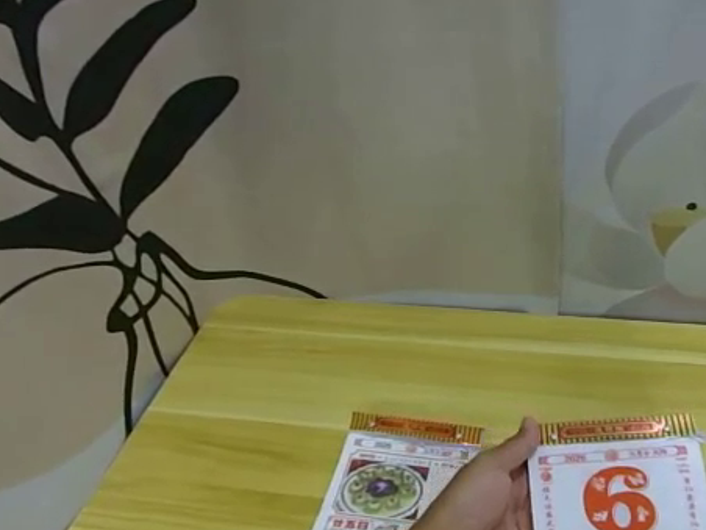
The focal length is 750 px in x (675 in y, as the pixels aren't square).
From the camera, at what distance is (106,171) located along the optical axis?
0.696 metres

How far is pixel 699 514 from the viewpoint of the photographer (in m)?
0.485

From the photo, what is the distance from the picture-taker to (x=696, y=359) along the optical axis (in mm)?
688

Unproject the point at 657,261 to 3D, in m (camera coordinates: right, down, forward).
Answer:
(0.307, -0.004, 0.720)

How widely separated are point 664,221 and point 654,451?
0.902 ft

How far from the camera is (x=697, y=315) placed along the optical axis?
75.9 centimetres

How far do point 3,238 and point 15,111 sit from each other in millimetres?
103

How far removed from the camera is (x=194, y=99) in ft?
2.345

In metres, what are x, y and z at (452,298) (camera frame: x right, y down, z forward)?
(0.111, 0.041, 0.823)

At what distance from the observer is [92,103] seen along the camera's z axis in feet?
2.165

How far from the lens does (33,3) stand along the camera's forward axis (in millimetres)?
596

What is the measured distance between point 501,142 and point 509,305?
0.234 meters

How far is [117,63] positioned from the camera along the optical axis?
65.8 centimetres

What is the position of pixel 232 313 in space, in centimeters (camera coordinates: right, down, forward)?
(-13.4, 6.1, 87.5)

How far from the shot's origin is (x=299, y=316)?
2.809ft
